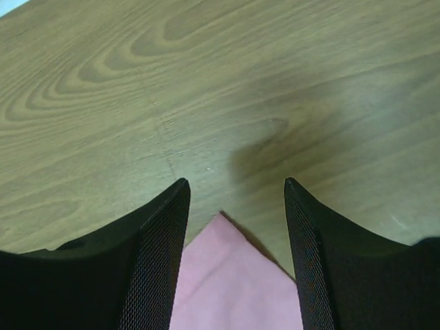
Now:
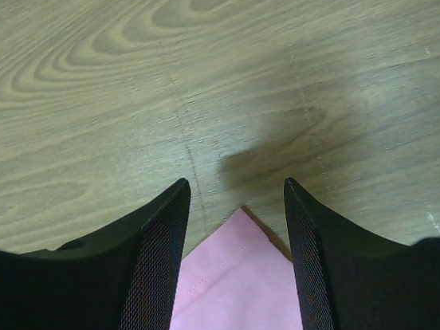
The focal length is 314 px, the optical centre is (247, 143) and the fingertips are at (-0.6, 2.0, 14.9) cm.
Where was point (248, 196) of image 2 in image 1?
[226, 201]
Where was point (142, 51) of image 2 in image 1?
[123, 78]
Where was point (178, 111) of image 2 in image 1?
[158, 129]
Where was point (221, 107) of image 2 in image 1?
[196, 123]
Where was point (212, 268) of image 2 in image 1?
[197, 270]
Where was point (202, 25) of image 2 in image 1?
[176, 52]
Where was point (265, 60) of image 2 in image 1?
[232, 80]
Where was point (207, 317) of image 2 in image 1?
[195, 318]
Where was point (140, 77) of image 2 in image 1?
[123, 101]
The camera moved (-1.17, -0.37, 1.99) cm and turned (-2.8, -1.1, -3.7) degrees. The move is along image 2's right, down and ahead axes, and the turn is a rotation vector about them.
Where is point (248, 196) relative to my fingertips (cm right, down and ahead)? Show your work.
In image 1: (226, 201)
Lens distortion: small
Corrected for the turn = (226, 201) rotated by (2.8, 1.1, 3.7) degrees = (229, 184)
Disparity in x = 229 - 248 = -19 px
Pixels from centre = 229 - 247 = -18 px
Depth = (focal length × move right - pixels from centre × move ahead) / disparity = (314 × (-1.17) - (-18) × 1.99) / (-19) = (-367.38 - (-35.82)) / (-19) = -331.56 / (-19) = 17.5 cm
Right of the camera = (x - centre x) × depth / focal length = (248 - 247) × 17.5 / 314 = 0.1 cm
Down from the camera = (y - centre y) × depth / focal length = (196 - 143) × 17.5 / 314 = 3.0 cm
From the fingertips = (right, down, depth) - fingertips = (0.1, 3.0, 17.5) - (-0.6, 2.0, 14.9) = (0.7, 1.0, 2.6) cm
Between the fingers? no
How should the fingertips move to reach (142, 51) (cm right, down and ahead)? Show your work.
In image 1: (123, 78)
Lens distortion: small
Corrected for the turn = (123, 78) rotated by (2.8, 1.1, 3.7) degrees = (133, 55)
Disparity in x = 133 - 142 = -9 px, too small to triangulate
Depth ≈ 17.4 cm
Right of the camera = (x - centre x) × depth / focal length = (142 - 247) × 17.4 / 314 = -5.8 cm
Down from the camera = (y - centre y) × depth / focal length = (51 - 143) × 17.4 / 314 = -5.1 cm
From the fingertips = (right, down, depth) - fingertips = (-5.8, -5.1, 17.4) - (-0.6, 2.0, 14.9) = (-5.2, -7.1, 2.5) cm
Between the fingers? no
